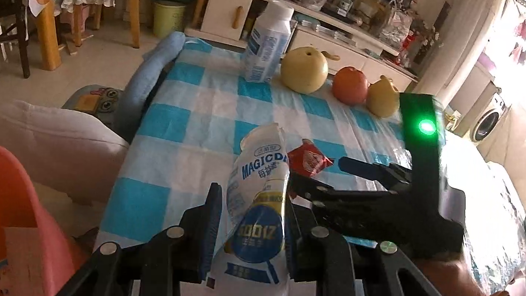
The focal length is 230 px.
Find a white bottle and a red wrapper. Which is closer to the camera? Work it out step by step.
White bottle: at (270, 32), depth: about 30.3 cm
Red wrapper: at (306, 159), depth: about 23.4 cm
Comparison: 23.4 < 30.3
Closer to the camera: red wrapper
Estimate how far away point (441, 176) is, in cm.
10.1
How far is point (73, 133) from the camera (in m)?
0.19
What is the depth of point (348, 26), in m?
1.24
